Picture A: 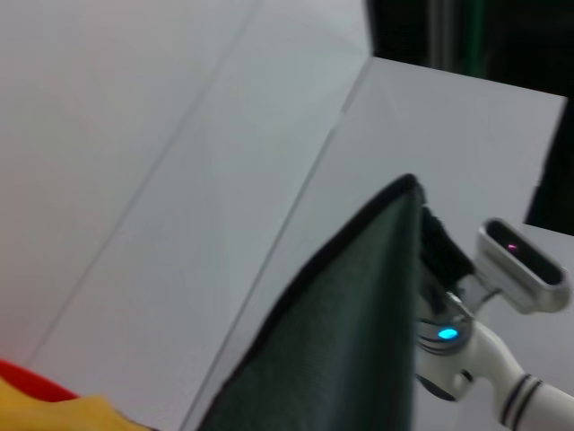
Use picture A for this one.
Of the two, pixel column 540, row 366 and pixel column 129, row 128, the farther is pixel column 540, row 366.
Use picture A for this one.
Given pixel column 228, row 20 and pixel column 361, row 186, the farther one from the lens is pixel column 361, row 186.
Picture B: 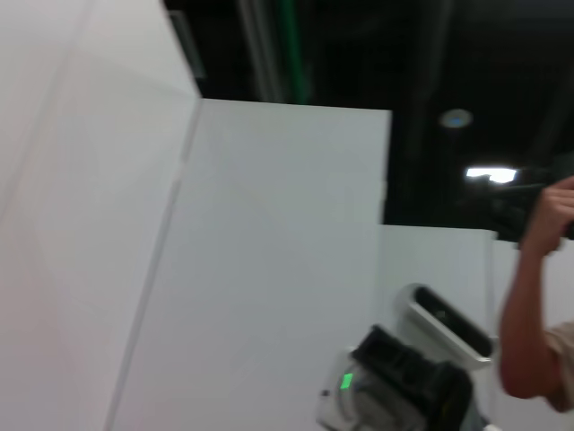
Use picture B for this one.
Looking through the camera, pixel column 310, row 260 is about 38.8 inches away.
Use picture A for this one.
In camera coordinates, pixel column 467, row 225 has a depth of 39.0 inches.
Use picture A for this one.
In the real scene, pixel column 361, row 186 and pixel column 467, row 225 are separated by 8.0 inches, point to point.
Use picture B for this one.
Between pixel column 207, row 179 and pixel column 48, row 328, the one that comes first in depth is pixel column 48, row 328.
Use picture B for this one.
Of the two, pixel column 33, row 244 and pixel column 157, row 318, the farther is pixel column 157, row 318.
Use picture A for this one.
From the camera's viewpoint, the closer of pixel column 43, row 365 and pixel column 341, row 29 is pixel column 43, row 365.
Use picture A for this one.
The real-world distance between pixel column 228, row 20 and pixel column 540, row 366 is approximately 44.2 inches.
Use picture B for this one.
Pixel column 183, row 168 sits 42.0 inches from the camera.
